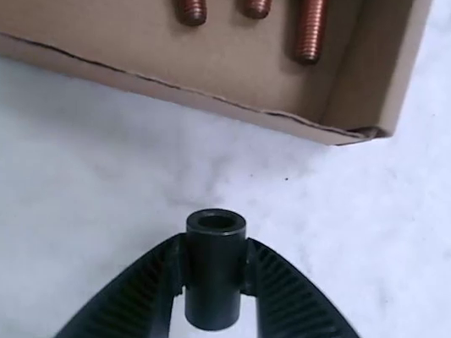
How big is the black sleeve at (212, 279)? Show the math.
Actual span ~ 4.2 cm
Endpoints: (207, 330), (220, 208)
Apparent span = sqrt((220 - 207)**2 + (330 - 208)**2) = 123 px
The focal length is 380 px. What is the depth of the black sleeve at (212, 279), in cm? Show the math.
Distance from the camera = focal length * actual span / apparent span = 380 * 4.2 / 123 = 13.0 cm
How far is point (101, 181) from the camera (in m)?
0.151
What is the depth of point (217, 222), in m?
0.134
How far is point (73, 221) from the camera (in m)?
0.150
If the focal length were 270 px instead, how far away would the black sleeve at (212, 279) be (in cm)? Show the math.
Distance from the camera = focal length * actual span / apparent span = 270 * 4.2 / 123 = 9.2 cm
